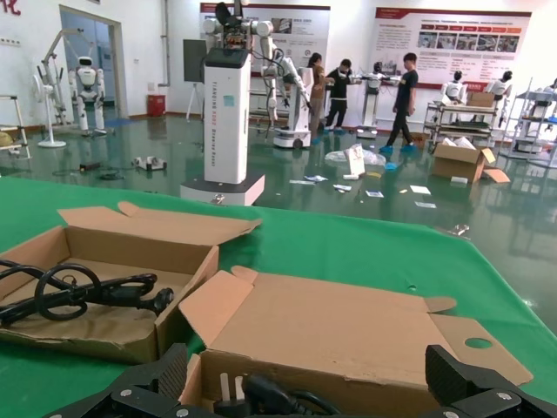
Depth-wise, how much farther is the point at (443,37) than the point at (245,152)? Roughly is fine.
Answer: The gap is 11 feet.
camera to the point at (390,184) distance pls
Roughly is fine.
Answer: Around 13 feet.
From the camera, how far is the point at (17,169)? Roughly is fine.
Answer: I'd estimate 12 feet.
The point at (455,226) or the plug at (253,396): which one is farther away from the camera?
Answer: The point at (455,226) is more distant.
Depth reading at the point at (257,178)? Roughly is fine.
Answer: It's 9 feet away.
Now find how far the point at (245,152) is from the plug at (253,396). Roughly is fine.
Answer: Best guess: 8 feet.
What is the depth value of the point at (542,165)? Roughly is fine.
Answer: It's roughly 17 feet from the lens.
Distance, the point at (17,169) to the point at (542,165)? Roughly is fine.
Answer: My estimate is 23 feet.
